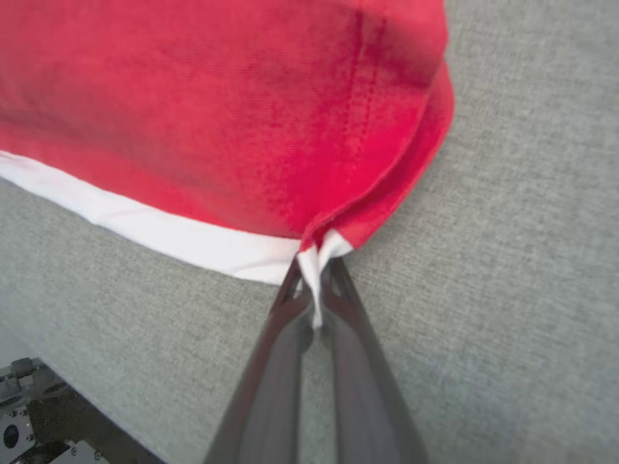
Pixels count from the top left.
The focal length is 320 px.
Prompt: Estimate depth: the surface at (x=558, y=149). Reply in plain English.
Response: Depth: 88 millimeters.

Prompt: Depth of the surface at (x=331, y=196) from the viewer? Reply in plain English.
Response: The depth is 90 millimeters.

Prompt: Is the surface at (x=309, y=34) nearer than 100 millimeters to the camera or not?
Response: yes

Prompt: What's the length of the vector from the surface at (x=487, y=127) to the surface at (x=498, y=289)? Reply in plain English.
Response: Looks like 47 millimeters.

